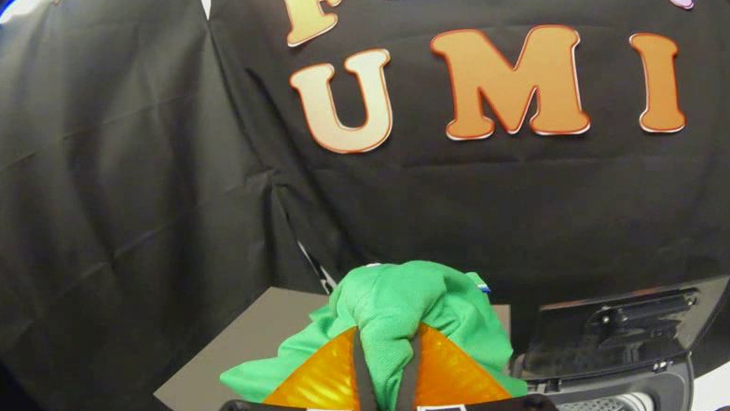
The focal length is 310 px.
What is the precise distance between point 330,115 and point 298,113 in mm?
135

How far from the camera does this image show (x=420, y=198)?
927mm

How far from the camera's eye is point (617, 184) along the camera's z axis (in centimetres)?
61.8

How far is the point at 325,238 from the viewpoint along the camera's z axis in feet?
3.907

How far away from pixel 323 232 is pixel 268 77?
0.703 metres

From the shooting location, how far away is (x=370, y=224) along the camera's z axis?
106.3 centimetres

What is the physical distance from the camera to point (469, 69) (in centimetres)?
67.6

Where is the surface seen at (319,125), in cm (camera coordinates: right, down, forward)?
(-15.3, -30.3, 97.1)

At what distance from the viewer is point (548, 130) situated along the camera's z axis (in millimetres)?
656

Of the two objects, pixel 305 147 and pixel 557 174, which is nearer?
pixel 557 174

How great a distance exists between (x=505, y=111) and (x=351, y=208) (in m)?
0.628

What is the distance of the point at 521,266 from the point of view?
0.864 meters

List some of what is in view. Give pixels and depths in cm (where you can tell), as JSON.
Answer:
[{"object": "green garment", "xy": [403, 303]}, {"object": "grey tabletop", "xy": [227, 345], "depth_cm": 39.3}, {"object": "small dark toy washing machine", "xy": [624, 407]}]

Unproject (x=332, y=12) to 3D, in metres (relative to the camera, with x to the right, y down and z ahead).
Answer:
(-0.113, -0.683, 0.764)

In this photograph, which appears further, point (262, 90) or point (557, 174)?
point (262, 90)

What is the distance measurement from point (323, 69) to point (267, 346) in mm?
865

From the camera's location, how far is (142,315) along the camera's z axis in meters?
0.706

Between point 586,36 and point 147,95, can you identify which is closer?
point 586,36
